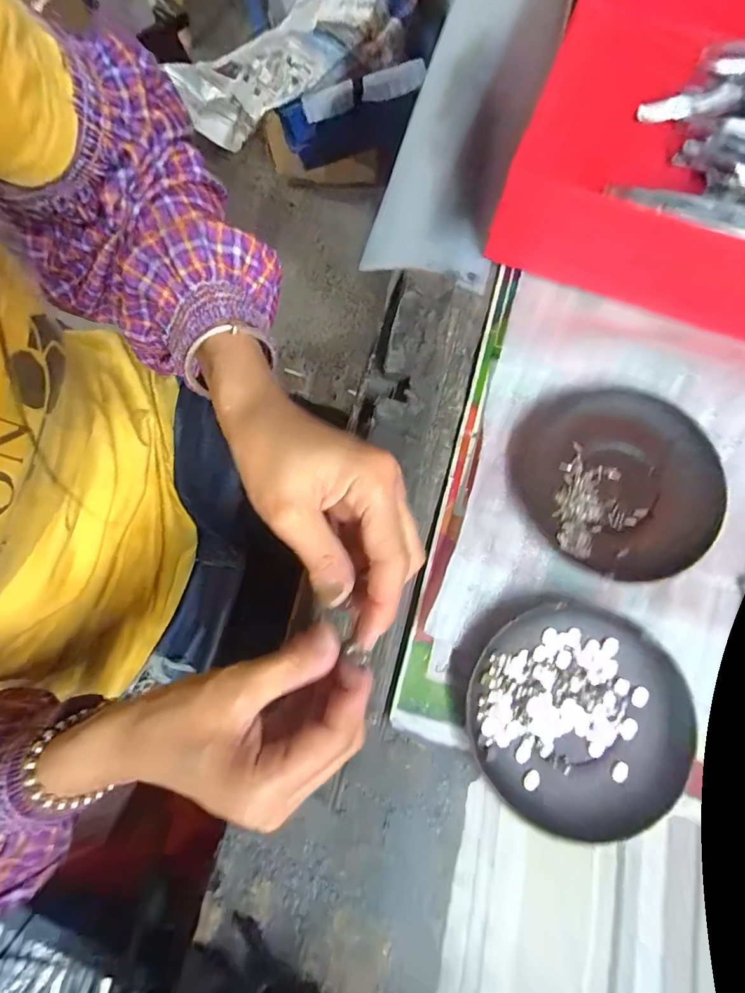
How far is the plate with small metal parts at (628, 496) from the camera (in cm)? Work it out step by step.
Endpoints: (508, 483), (726, 483)
Actual size ≈ 13.5 cm
Size in the image = 726 − 508 = 218 px
Focal length ≈ 450 px
Depth = focal length × actual size / size in the image = 450 × 13.5 / 218 = 27.9 cm
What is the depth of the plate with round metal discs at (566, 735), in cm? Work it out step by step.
Endpoints: (577, 600), (577, 842)
Actual size ≈ 13.5 cm
Size in the image = 842 − 600 = 242 px
Depth = focal length × actual size / size in the image = 450 × 13.5 / 242 = 25.1 cm
